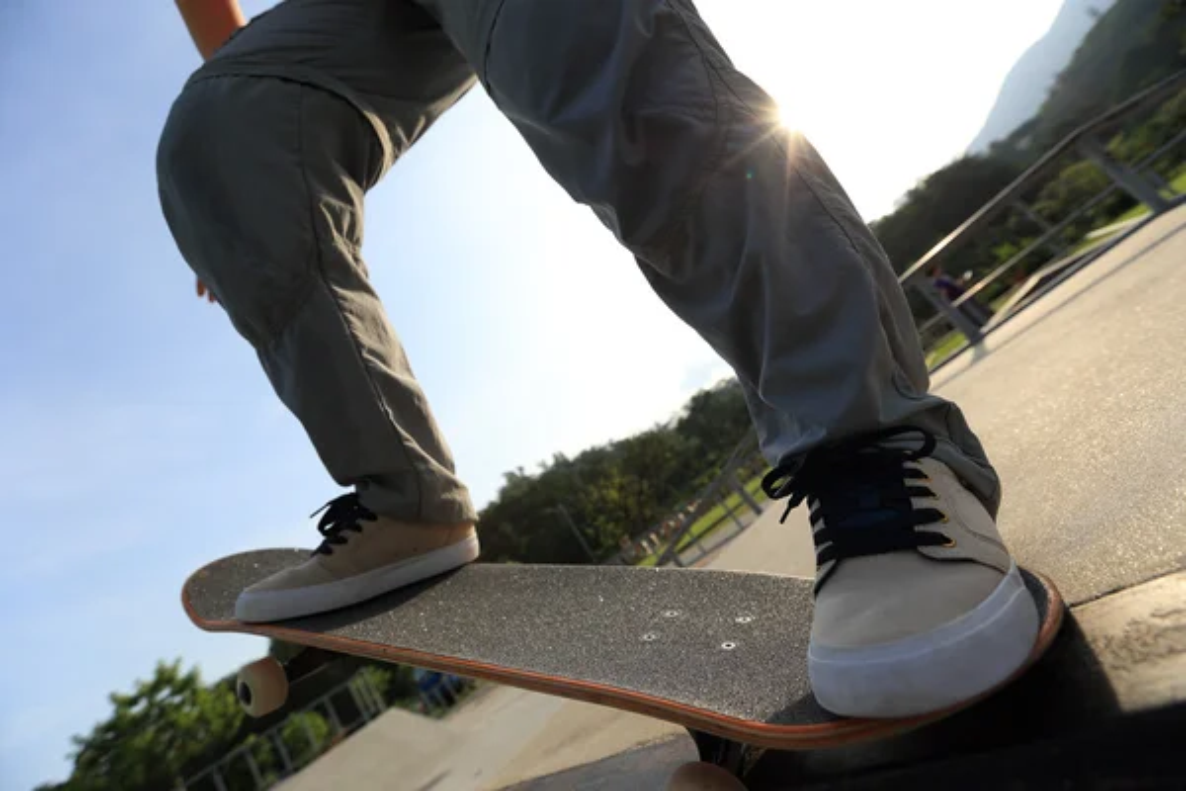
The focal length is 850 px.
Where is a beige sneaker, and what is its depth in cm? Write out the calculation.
Location: (904, 582)
Opposite edges: (850, 441), (953, 704)
Size in the image = √((953 - 850)² + (704 - 441)²) = 282 px
Real size ≈ 16.3 cm
Depth = focal length × real size / size in the image = 850 × 16.3 / 282 = 49.1 cm
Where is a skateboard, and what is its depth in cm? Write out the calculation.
Location: (586, 645)
Opposite edges: (182, 598), (1024, 669)
Size in the image = √((1024 - 182)² + (669 - 598)²) = 845 px
Real size ≈ 69.5 cm
Depth = focal length × real size / size in the image = 850 × 69.5 / 845 = 69.9 cm
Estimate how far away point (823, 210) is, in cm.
58.3
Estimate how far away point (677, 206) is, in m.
0.592
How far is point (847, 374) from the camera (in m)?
0.542
